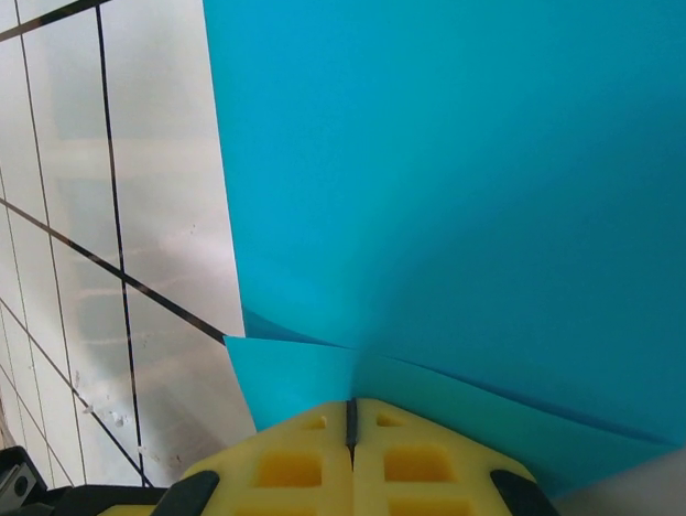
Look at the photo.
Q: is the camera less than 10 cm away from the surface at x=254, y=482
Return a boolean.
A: true
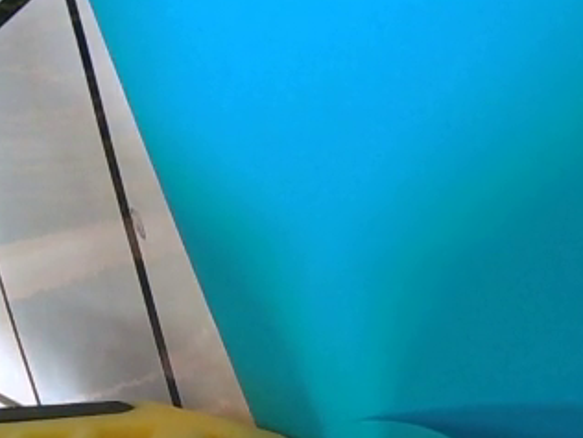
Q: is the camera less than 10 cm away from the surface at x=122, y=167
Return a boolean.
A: false
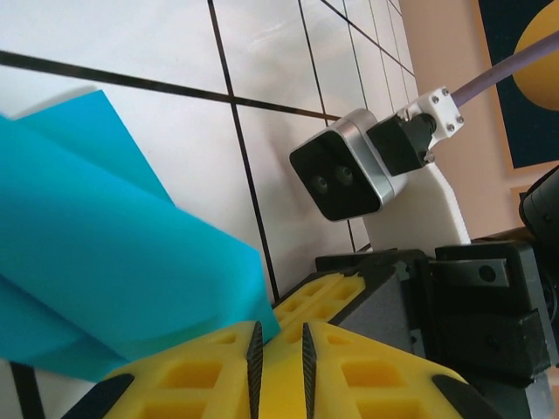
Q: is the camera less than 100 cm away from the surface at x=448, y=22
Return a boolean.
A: true
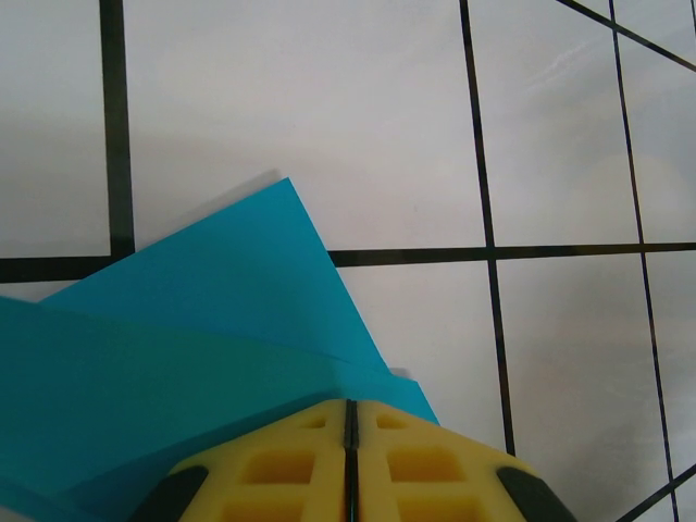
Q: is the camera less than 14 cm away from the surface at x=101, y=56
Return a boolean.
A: true
